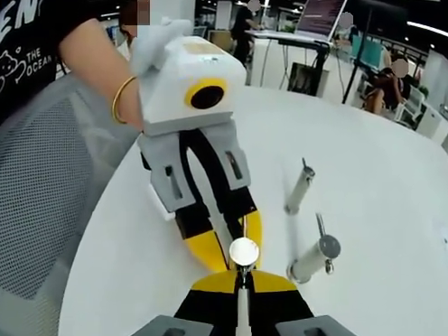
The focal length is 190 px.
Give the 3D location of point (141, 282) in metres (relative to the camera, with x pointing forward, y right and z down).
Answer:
(0.144, -0.080, 0.104)

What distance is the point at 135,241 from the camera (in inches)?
6.89

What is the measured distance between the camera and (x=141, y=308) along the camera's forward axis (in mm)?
125

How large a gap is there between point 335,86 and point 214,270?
222.1 cm

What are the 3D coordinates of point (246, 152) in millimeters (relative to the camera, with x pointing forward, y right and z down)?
(284, 33, -22)

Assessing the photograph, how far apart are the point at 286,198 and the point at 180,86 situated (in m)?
0.180

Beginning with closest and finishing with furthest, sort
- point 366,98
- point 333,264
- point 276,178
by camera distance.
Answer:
point 333,264 → point 276,178 → point 366,98

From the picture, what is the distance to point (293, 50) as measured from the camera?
1.649 meters

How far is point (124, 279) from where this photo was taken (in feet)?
0.471

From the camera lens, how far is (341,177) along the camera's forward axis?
0.835ft

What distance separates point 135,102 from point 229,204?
0.416ft

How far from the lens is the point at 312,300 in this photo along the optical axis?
13.3 cm

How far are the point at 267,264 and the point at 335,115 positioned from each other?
16.56 inches

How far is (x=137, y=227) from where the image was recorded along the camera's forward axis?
0.188 m

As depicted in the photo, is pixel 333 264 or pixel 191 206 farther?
pixel 333 264

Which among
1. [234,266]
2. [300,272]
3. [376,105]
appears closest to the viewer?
[234,266]

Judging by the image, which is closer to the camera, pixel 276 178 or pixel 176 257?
pixel 176 257

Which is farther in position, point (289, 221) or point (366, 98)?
point (366, 98)

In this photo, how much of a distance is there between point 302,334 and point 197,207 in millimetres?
106

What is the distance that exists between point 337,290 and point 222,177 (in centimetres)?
16.0

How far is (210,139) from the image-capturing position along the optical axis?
15.7cm

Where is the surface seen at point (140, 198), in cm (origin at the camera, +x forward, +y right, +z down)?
(21.6, -10.2, 3.6)

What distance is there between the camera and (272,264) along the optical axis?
163mm
